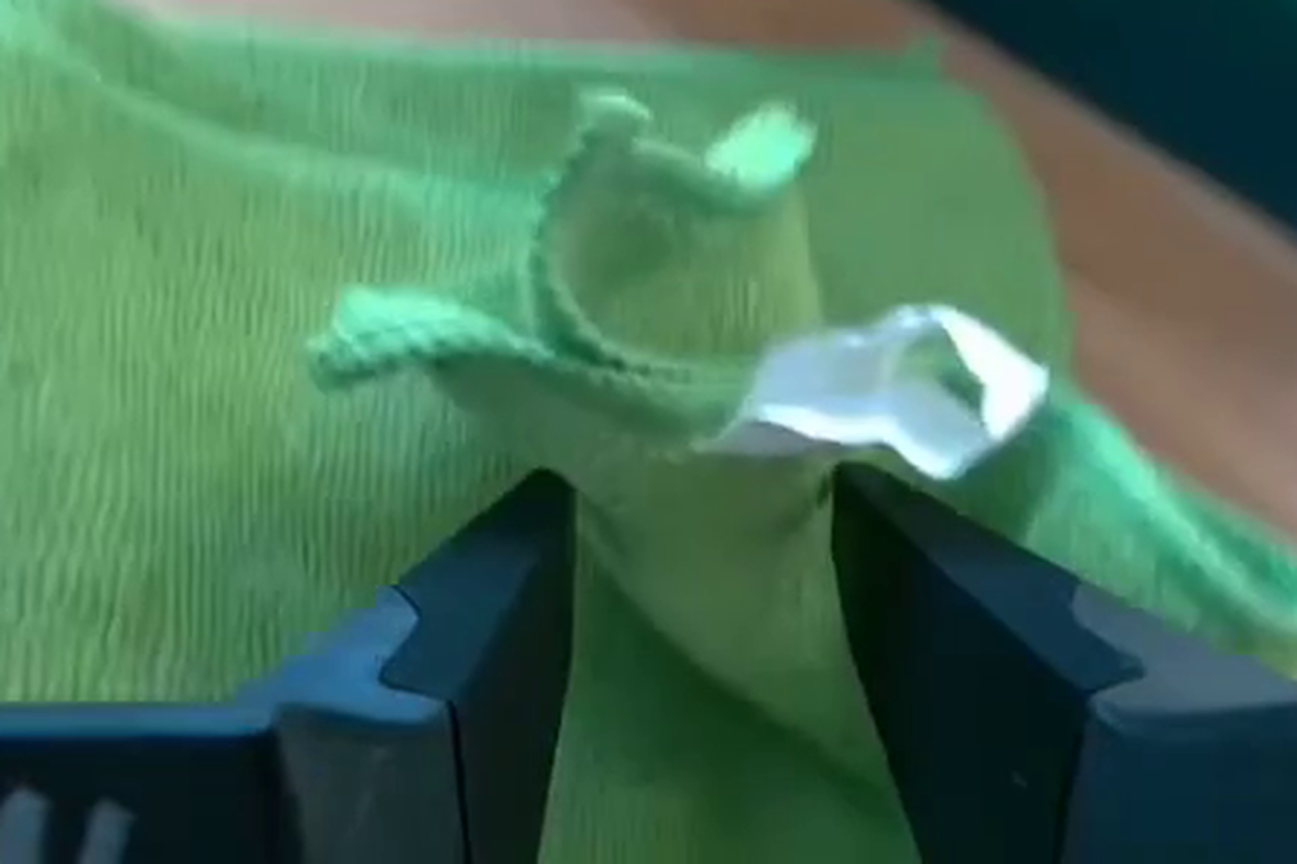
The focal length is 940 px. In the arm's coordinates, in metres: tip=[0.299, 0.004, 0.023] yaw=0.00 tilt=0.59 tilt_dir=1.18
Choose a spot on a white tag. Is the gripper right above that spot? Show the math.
White tag: pixel (885, 382)
Spot straight below the gripper: (704, 504)
Error right in the picture: about 0.013 m
Error up in the picture: about 0.012 m
Picture right, in the arm's axes = (cos(yaw), sin(yaw)) = (cos(0.00), sin(0.00)) = (1.000, 0.000)
Picture up, in the arm's axes = (-sin(yaw), cos(yaw)) = (0.000, 1.000)
Move = error right * picture right + error up * picture up = 0.013 * (1.000, 0.000) + 0.012 * (0.000, 1.000) = (0.013, 0.012) m
Target = tip + move = (0.299, 0.004) + (0.013, 0.012) = (0.312, 0.016) m
Distance to move = sqrt(0.013^2 + 0.012^2) = 0.018 m
Lined up (within 0.02 m)? 0.018 < 0.02, so yes
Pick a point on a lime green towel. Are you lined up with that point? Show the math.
Lime green towel: pixel (114, 400)
Spot straight below the gripper: (704, 504)
Error right in the picture: about -0.071 m
Error up in the picture: about 0.013 m
Picture right, in the arm's axes = (cos(yaw), sin(yaw)) = (cos(0.00), sin(0.00)) = (1.000, 0.000)
Picture up, in the arm's axes = (-sin(yaw), cos(yaw)) = (0.000, 1.000)
Move = error right * picture right + error up * picture up = -0.071 * (1.000, 0.000) + 0.013 * (0.000, 1.000) = (-0.071, 0.013) m
Target = tip + move = (0.299, 0.004) + (-0.071, 0.013) = (0.228, 0.017) m
Distance to move = sqrt((-0.071)^2 + 0.013^2) = 0.072 m
Lined up (within 0.02 m)? 0.072 >= 0.02, so no
